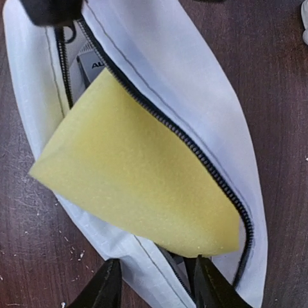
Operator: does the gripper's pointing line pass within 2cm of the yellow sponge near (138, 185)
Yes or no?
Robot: No
